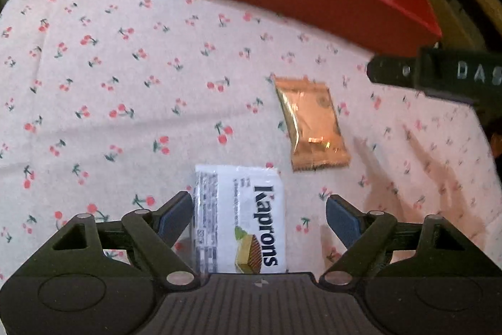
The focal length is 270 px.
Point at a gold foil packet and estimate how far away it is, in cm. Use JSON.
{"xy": [312, 128], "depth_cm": 20.8}
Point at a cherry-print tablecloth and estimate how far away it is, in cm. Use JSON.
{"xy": [100, 75], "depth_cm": 18.5}
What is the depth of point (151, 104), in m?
0.19
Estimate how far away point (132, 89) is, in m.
0.19
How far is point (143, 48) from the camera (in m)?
0.20
